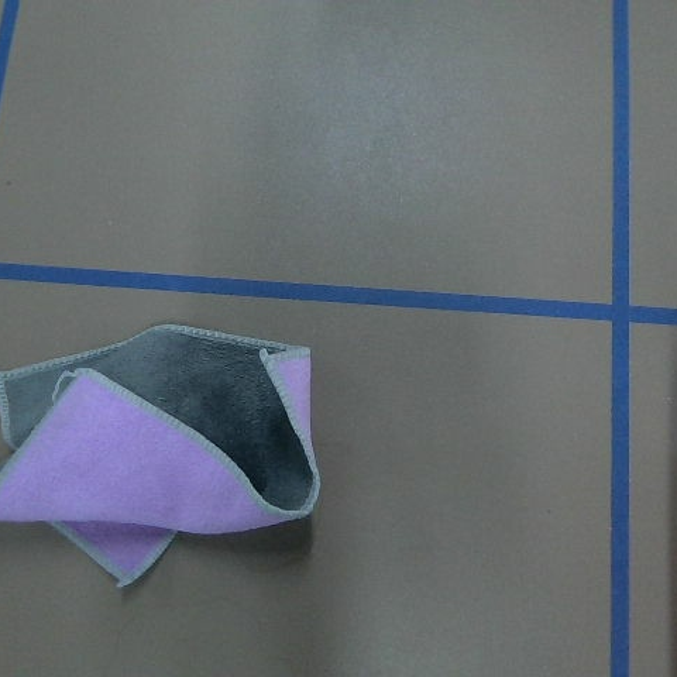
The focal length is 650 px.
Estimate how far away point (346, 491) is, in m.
0.37
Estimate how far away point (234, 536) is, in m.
0.37
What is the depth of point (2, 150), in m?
0.41
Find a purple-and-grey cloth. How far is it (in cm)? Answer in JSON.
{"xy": [153, 436], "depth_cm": 33.7}
